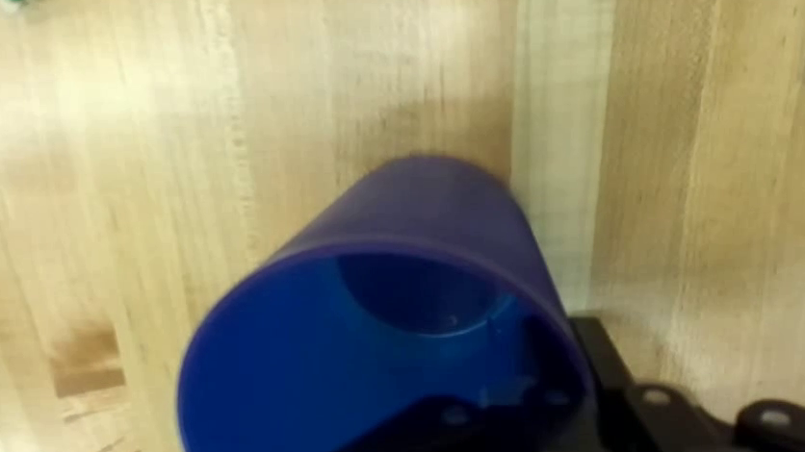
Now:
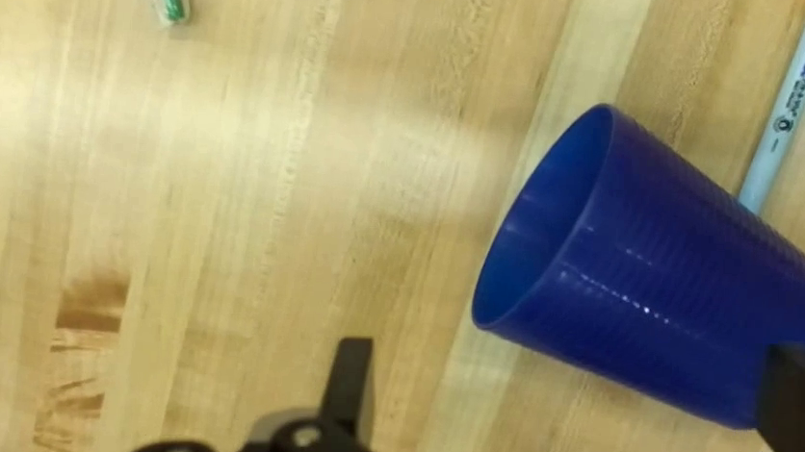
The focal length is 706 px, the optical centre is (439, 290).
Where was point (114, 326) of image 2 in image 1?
[118, 379]
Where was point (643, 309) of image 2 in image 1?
moved
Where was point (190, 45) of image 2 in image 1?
[55, 25]
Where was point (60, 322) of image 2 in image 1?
[60, 392]
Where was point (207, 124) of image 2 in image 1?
[118, 118]
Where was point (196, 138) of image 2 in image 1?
[114, 140]
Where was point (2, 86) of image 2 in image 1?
out of view
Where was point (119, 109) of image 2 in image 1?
[12, 134]
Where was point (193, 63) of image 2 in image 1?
[69, 47]
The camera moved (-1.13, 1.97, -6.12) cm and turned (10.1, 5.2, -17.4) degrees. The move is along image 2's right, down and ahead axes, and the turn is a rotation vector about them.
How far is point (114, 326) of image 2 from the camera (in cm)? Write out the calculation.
In image 1: (118, 379)
Lens distortion: small
Without the rotation = (118, 379) rotated by (-10.1, -5.2, 17.4) degrees = (-5, 395)
Shift in x = -5 − 114 = -119 px
Pixels from centre = -5 − 439 = -444 px
Depth = (focal length × move right − pixels from centre × move ahead) / shift = (706 × (-1.13) − (-444) × (-6.12)) / (-119) = (-797.78 − 2717.28) / (-119) = -3515.06 / (-119) = 29.5 cm
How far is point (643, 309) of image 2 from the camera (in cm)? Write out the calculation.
In image 1: it moved, so can't triangulate
Estimated depth ≈ 19.2 cm
